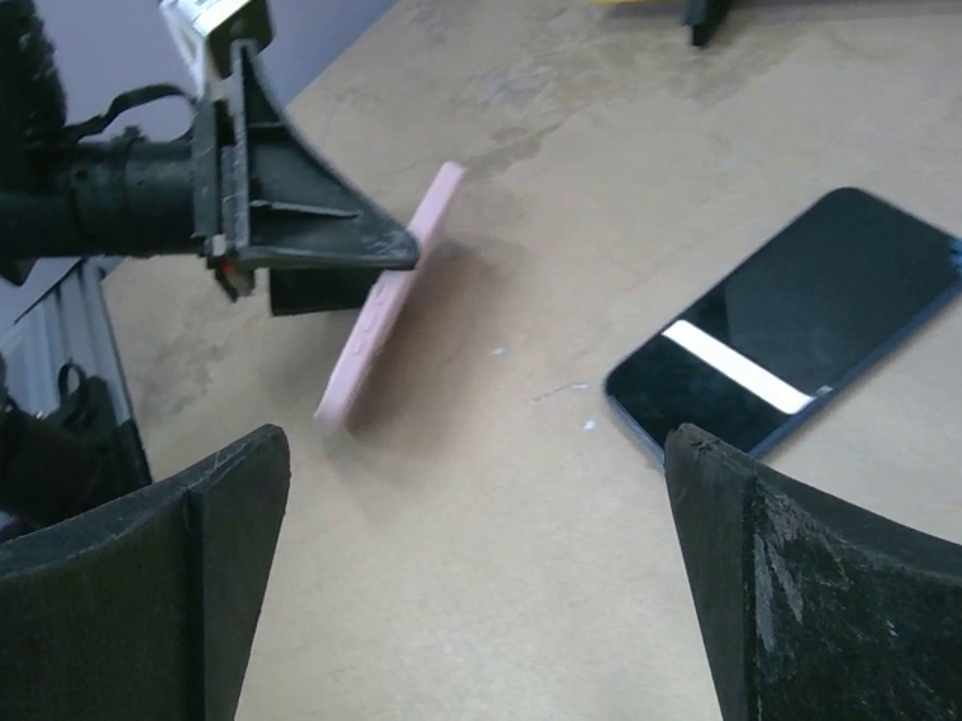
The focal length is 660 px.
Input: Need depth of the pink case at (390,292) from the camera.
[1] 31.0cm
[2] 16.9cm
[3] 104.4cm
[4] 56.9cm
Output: [1] 31.0cm
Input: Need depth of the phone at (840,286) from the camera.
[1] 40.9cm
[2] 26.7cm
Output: [2] 26.7cm
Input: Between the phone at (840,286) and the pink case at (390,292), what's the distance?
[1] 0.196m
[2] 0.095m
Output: [1] 0.196m
